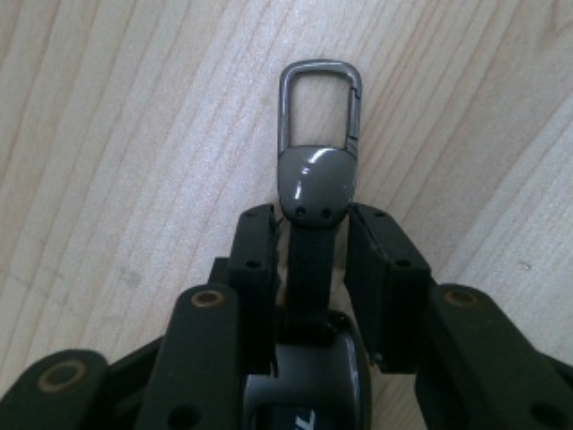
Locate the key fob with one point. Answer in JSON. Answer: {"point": [317, 180]}
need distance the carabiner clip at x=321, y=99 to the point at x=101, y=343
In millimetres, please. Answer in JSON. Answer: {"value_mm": 104}
